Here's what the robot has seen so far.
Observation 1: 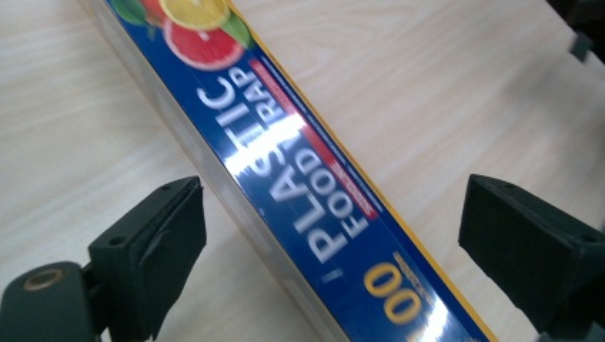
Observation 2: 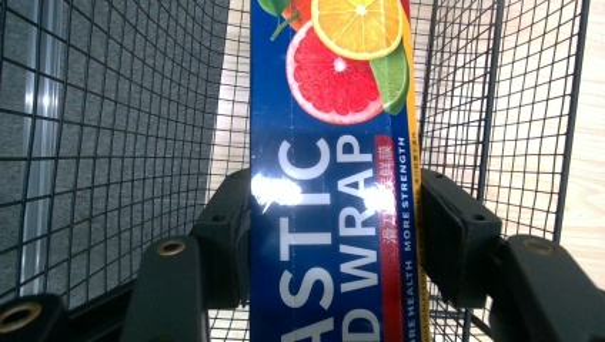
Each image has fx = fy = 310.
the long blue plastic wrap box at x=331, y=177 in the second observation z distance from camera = 7.2 cm
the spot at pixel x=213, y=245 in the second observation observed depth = 6.8 cm
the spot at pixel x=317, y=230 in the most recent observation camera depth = 7.1 cm
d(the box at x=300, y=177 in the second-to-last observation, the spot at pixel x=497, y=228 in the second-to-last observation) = 6.9 cm
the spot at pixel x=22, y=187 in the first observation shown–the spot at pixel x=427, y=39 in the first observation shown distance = 29.3 cm
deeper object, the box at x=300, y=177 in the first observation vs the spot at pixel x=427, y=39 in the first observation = The spot at pixel x=427, y=39 in the first observation
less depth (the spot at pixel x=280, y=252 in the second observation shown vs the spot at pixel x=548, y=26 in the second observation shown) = The spot at pixel x=280, y=252 in the second observation shown
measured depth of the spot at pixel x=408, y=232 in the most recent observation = 7.2 cm
